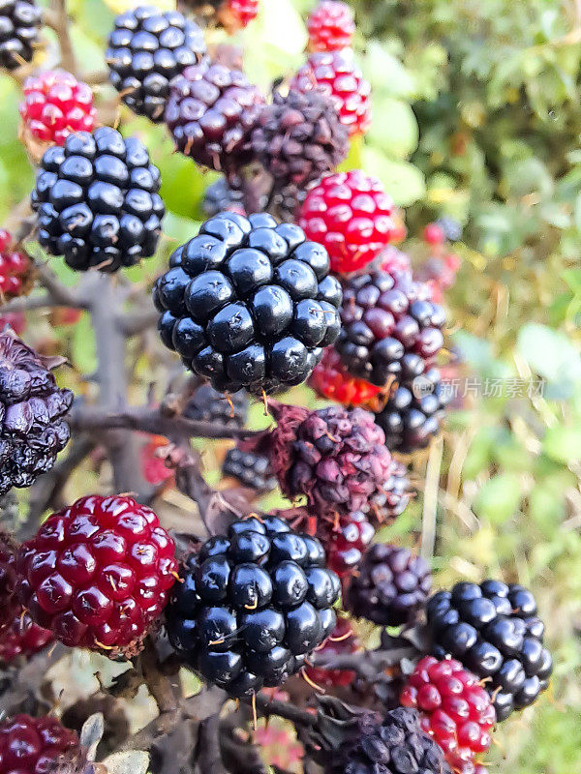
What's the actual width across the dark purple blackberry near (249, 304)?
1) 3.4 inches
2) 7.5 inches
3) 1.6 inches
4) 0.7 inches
4) 0.7 inches
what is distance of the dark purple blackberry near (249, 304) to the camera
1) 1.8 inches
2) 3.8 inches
2) 3.8 inches
